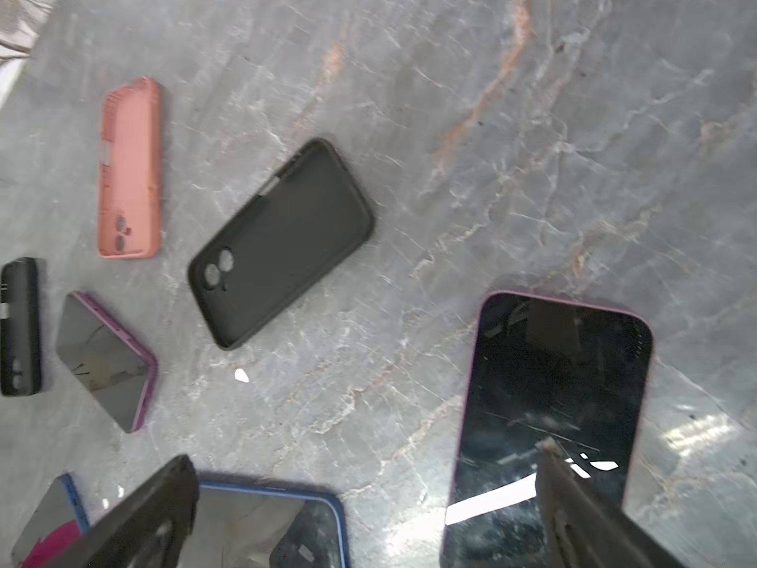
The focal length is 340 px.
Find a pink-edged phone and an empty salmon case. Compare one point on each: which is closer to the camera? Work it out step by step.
Pink-edged phone: at (552, 429), depth ~ 16.1 cm
Empty salmon case: at (131, 168), depth ~ 31.6 cm
Depths: 16.1 < 31.6
Answer: pink-edged phone
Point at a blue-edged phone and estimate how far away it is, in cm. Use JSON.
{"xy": [266, 539], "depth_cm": 23.6}
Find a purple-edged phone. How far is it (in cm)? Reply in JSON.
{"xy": [104, 362], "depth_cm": 31.6}
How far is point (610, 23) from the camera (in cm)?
15.6
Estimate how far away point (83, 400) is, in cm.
34.9
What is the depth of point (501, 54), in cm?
17.7
